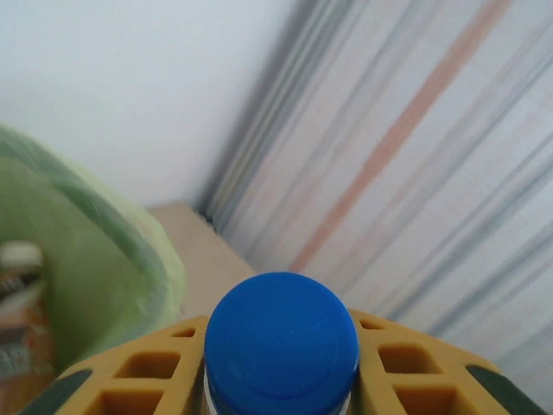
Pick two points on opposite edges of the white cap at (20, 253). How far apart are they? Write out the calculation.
Real size ~ 2.4 cm
Edge pixels: (20, 241), (22, 267)
Size in pixels = sqrt((22 - 20)**2 + (267 - 241)**2) = 26 px
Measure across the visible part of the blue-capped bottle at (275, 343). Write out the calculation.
Real size ~ 2.8 cm
Edge pixels: (205, 343), (358, 343)
Size in pixels = 358 - 205 = 153 px
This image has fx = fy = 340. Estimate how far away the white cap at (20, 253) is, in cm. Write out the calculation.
Depth = focal length * real size / size in pixels = 340 * 2.4 / 26 = 31.4 cm
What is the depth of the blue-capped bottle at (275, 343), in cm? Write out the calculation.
Depth = focal length * real size / size in pixels = 340 * 2.8 / 153 = 6.2 cm
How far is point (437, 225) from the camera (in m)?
0.629
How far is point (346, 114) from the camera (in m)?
0.681
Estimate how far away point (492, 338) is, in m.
0.614
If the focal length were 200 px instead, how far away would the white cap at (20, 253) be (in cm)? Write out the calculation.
Depth = focal length * real size / size in pixels = 200 * 2.4 / 26 = 18.5 cm
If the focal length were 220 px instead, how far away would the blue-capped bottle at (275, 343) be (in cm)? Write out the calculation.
Depth = focal length * real size / size in pixels = 220 * 2.8 / 153 = 4.0 cm
